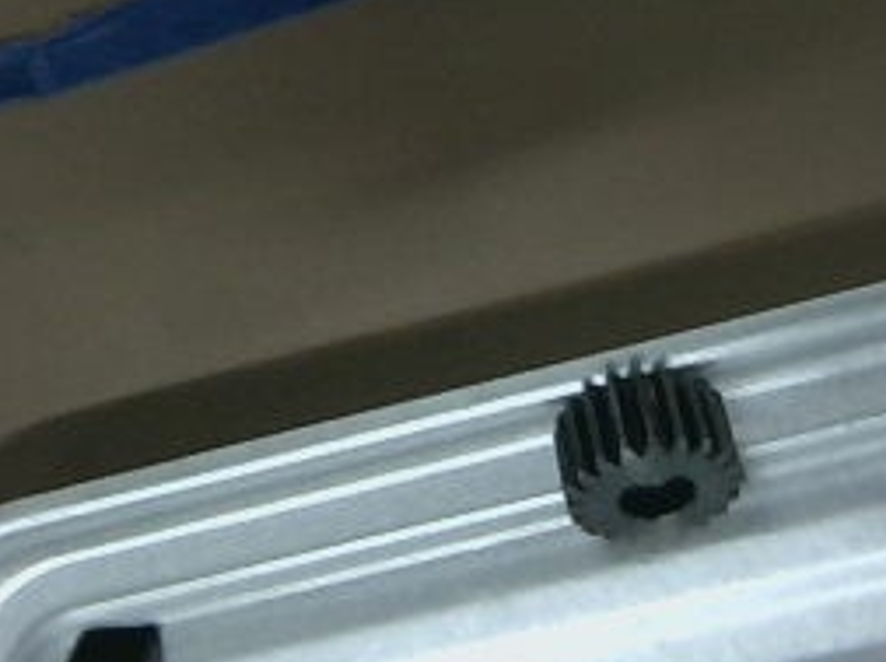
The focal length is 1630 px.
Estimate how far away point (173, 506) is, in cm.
20.8
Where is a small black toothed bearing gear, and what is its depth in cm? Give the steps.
Location: (646, 446)
Edge pixels: (562, 467), (728, 426)
Span in pixels = sqrt((728 - 562)^2 + (467 - 426)^2) = 171 px
True span: about 2.1 cm
Distance from the camera = focal length * true span / span in pixels = 1630 * 2.1 / 171 = 20.0 cm
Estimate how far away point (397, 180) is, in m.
0.22
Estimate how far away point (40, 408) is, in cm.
22.0
